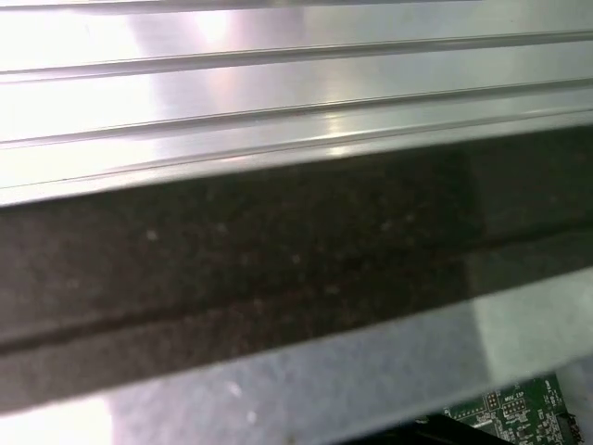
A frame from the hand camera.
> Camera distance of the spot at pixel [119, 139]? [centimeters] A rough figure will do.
About 20 centimeters from the camera.
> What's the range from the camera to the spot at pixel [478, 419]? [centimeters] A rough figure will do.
Depth: 18 centimeters.
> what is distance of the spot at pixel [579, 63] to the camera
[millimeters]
Looks like 271 millimeters.
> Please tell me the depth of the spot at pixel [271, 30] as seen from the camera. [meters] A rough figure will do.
Somewhere near 0.23 meters.
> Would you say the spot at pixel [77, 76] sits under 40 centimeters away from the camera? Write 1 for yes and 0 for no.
1
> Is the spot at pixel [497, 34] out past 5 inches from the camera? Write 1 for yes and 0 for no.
1
